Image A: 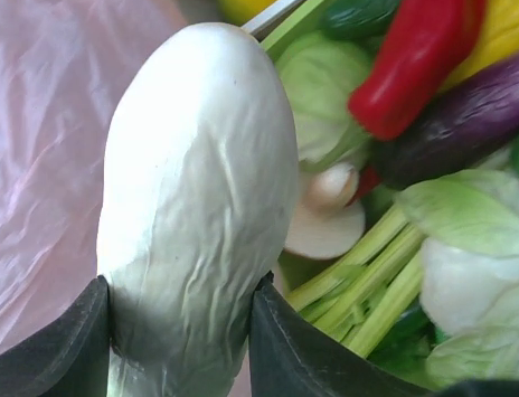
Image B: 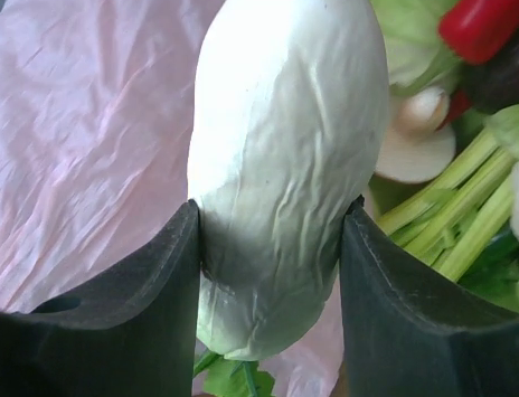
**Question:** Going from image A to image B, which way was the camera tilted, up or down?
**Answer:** Down

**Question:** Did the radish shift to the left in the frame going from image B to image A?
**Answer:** Yes

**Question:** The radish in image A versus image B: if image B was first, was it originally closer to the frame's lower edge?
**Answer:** No

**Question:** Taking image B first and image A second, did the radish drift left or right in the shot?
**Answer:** Left

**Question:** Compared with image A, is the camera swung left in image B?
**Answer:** Yes

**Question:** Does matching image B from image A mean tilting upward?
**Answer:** No

